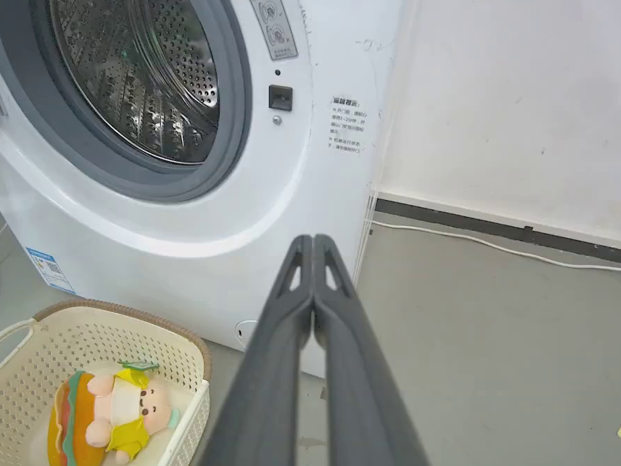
Give the pixel coordinates of a wall.
(559, 81)
